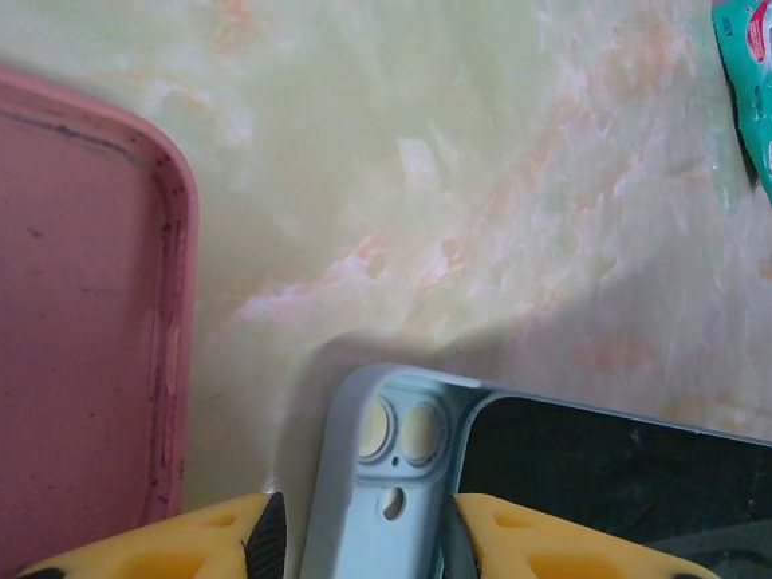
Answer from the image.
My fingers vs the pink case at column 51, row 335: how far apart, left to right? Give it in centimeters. Estimate: 4.8cm to the left.
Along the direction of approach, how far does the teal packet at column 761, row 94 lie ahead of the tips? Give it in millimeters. Something like 291mm.
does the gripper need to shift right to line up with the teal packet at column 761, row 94 Yes.
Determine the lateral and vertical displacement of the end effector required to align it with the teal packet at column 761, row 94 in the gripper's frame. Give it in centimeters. Move the gripper 24.5cm to the right and 3.7cm up.
